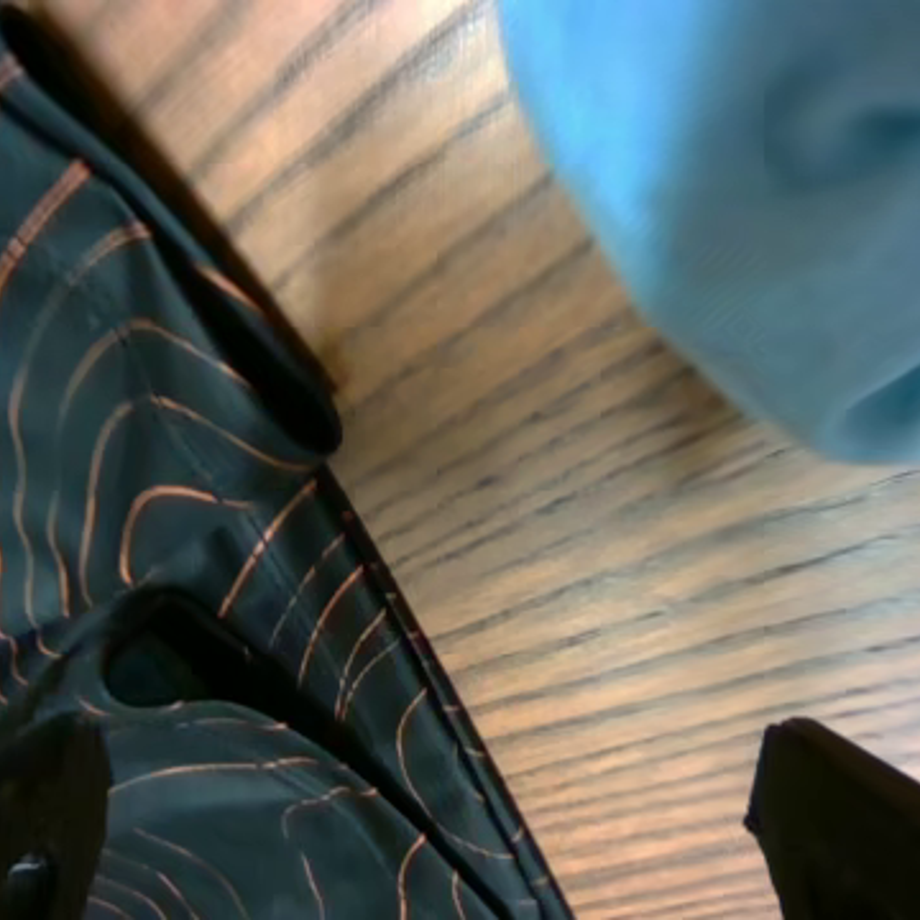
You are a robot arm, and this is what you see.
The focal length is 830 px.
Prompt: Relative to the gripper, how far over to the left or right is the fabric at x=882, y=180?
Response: 40 millimeters right, approximately.

